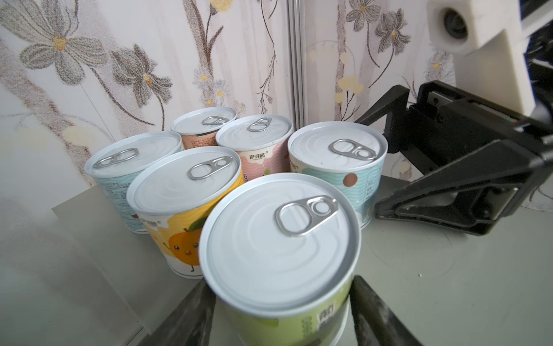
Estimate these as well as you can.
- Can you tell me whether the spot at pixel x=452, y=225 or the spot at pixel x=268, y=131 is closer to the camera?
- The spot at pixel x=452, y=225
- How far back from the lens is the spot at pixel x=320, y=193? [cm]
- 10.7 cm
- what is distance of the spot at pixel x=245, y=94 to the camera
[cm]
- 58.4 cm
